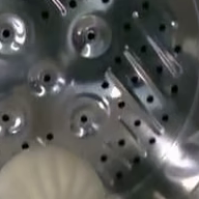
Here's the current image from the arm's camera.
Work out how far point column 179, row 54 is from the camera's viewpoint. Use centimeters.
33.0cm
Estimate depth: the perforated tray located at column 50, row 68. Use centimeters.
29.8cm
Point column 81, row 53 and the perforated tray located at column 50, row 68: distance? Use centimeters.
3.0cm
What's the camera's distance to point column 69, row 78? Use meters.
0.304m
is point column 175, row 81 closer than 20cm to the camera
no
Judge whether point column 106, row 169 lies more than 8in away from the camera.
yes
